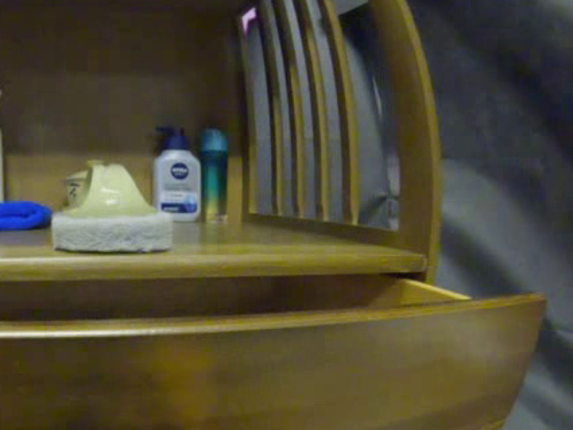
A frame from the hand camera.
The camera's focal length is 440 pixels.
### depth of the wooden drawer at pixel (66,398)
0.11m

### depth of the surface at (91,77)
0.53m

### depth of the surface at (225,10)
0.60m

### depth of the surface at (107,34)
0.54m

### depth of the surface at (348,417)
0.17m

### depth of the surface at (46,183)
0.50m

